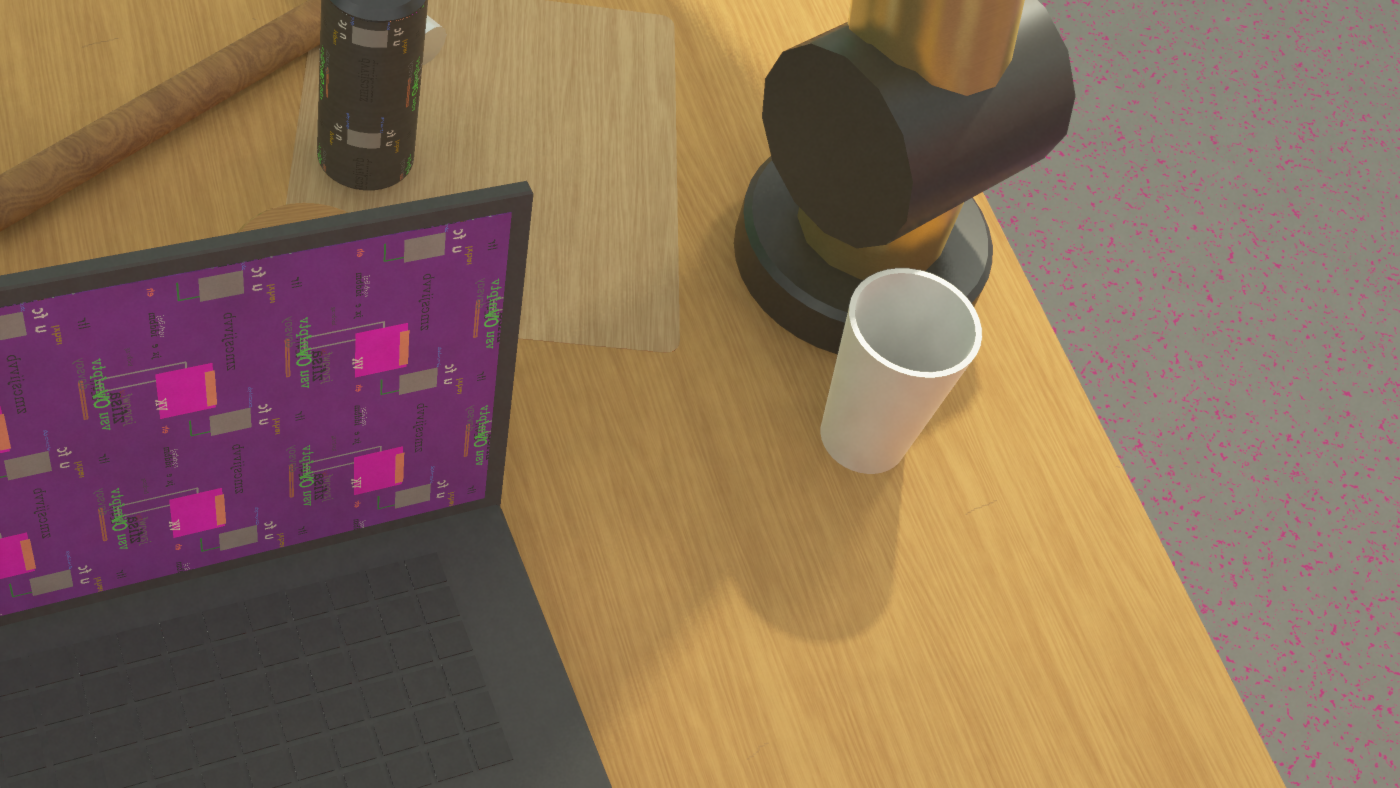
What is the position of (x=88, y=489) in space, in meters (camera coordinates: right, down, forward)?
(-0.256, 0.040, 0.777)

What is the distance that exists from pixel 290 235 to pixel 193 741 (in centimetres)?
23.8

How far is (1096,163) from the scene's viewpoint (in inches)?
86.48

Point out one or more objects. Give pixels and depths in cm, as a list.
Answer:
- cup (887, 393): 90.3 cm

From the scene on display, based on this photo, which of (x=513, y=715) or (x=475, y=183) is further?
(x=475, y=183)

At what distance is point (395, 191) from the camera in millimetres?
1024

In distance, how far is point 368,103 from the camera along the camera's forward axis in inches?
37.82

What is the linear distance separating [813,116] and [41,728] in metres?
0.460

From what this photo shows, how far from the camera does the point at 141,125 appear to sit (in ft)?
3.245

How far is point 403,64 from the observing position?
94.7 cm

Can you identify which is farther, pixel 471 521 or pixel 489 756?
pixel 471 521

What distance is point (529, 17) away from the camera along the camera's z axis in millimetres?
1122

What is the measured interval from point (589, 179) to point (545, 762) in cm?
36.4

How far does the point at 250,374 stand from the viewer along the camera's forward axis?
0.764 meters

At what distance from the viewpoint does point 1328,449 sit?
2.004 metres

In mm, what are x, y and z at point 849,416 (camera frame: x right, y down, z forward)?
(75, 11, 937)

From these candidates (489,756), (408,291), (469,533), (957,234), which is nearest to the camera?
(408,291)

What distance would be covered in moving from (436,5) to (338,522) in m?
0.385
